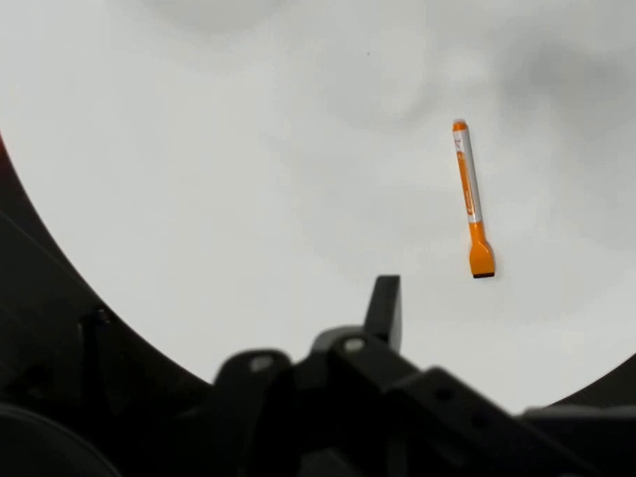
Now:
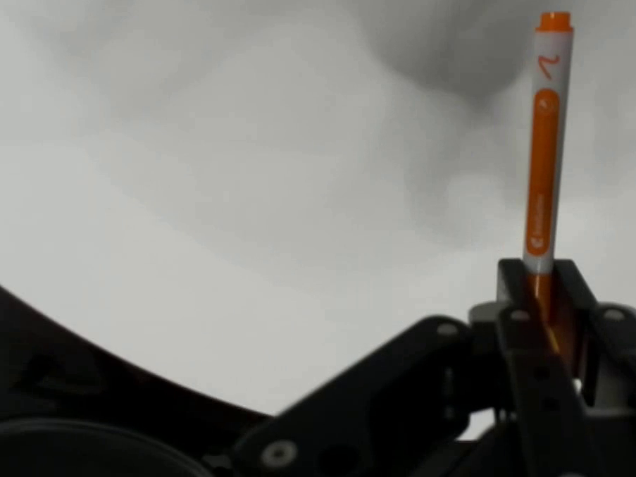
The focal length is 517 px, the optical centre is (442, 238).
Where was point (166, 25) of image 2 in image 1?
[178, 85]
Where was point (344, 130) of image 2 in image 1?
[261, 159]
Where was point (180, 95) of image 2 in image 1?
[176, 122]
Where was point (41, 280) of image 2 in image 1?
[64, 222]
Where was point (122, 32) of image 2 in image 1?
[154, 84]
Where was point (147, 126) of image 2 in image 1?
[154, 137]
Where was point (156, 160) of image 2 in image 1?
[153, 157]
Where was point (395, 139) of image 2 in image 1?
[289, 170]
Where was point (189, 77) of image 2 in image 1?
[182, 114]
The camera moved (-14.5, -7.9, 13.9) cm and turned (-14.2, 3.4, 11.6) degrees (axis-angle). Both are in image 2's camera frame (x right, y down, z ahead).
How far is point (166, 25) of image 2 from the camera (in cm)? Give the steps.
Match in image 1: (178, 85)
Lens distortion: small
Corrected for the turn = (178, 85) rotated by (14.2, -3.4, -11.6) degrees = (65, -6)
Shift in x = 65 - 166 = -101 px
Pixels from centre = 65 - 442 = -377 px
Depth = (focal length · move right - pixels from centre · move ahead) / shift = (517 · (-14.5) - (-377) · 13.9) / (-101) = (-7496.5 - (-5240.3)) / (-101) = -2256.2 / (-101) = 22.3 cm
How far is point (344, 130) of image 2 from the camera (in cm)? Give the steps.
Match in image 1: (261, 159)
Lens distortion: small
Corrected for the turn = (261, 159) rotated by (14.2, -3.4, -11.6) degrees = (186, 63)
Shift in x = 186 - 344 = -158 px
Pixels from centre = 186 - 442 = -256 px
Depth = (focal length · move right - pixels from centre · move ahead) / shift = (517 · (-14.5) - (-256) · 13.9) / (-158) = (-7496.5 - (-3558.4)) / (-158) = -3938.1 / (-158) = 24.9 cm
